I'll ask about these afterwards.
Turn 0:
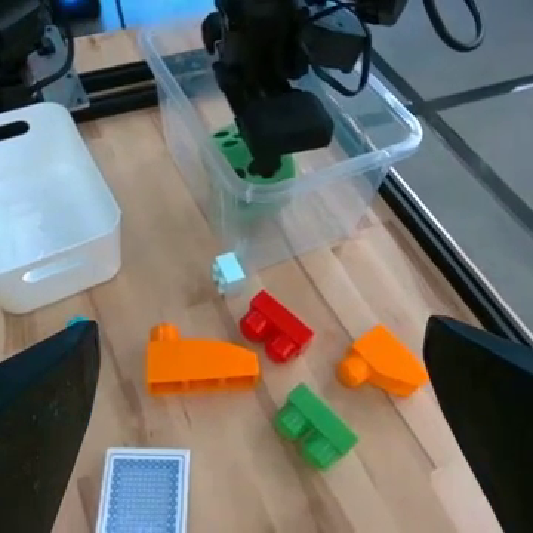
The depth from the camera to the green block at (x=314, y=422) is 38.8 centimeters.
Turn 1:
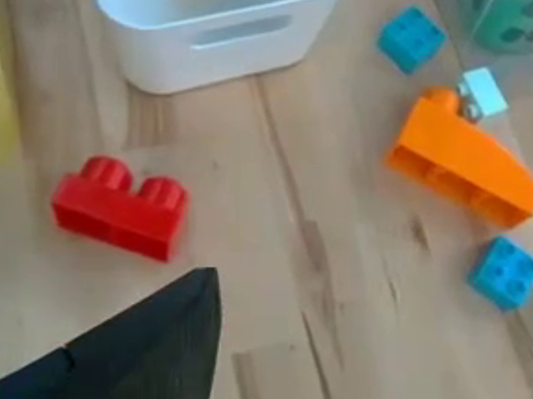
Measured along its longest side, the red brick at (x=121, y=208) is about 6.4 centimeters.
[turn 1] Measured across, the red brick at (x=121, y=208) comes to 4.0 centimeters.
